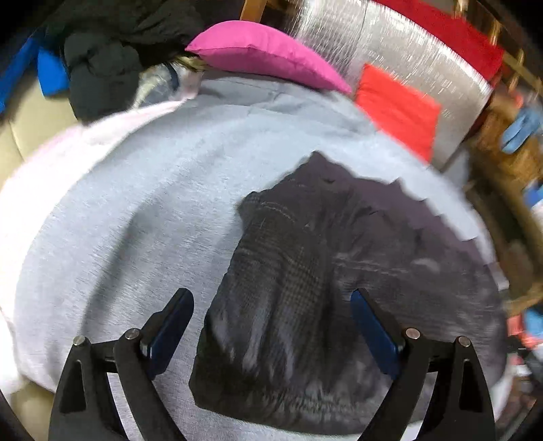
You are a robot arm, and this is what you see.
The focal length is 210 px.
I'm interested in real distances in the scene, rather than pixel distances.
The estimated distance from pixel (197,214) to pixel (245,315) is 11.7 centimeters.
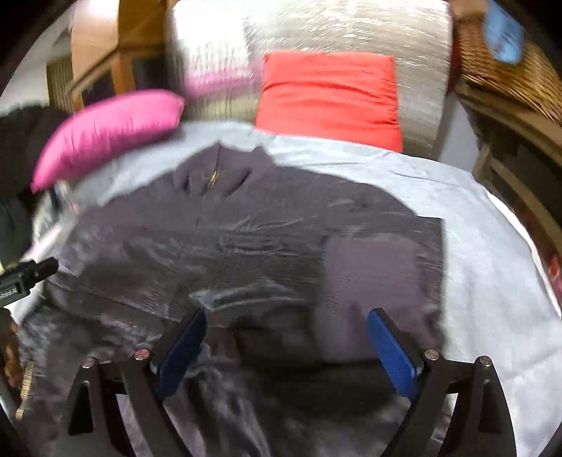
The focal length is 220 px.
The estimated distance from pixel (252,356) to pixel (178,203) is 21.7 centimeters.
